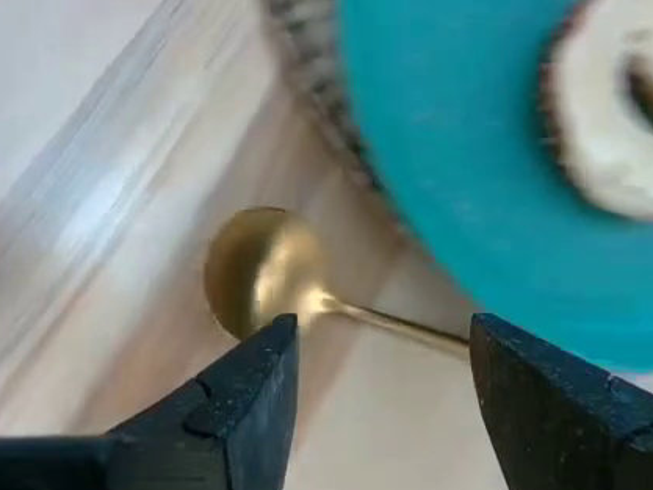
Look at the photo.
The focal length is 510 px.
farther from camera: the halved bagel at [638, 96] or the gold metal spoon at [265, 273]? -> The halved bagel
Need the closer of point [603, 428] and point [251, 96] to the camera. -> Point [603, 428]
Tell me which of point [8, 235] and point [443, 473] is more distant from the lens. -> Point [443, 473]
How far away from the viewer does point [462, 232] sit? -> 187 mm
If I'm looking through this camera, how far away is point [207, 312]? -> 180 mm
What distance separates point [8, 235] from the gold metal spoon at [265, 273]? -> 84 mm
